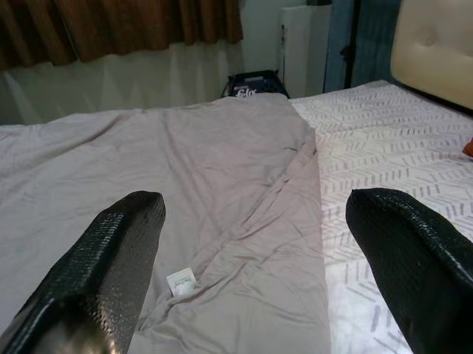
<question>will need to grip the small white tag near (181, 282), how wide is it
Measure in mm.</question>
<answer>36 millimeters</answer>
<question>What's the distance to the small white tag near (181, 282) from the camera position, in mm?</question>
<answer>Depth: 404 millimeters.</answer>
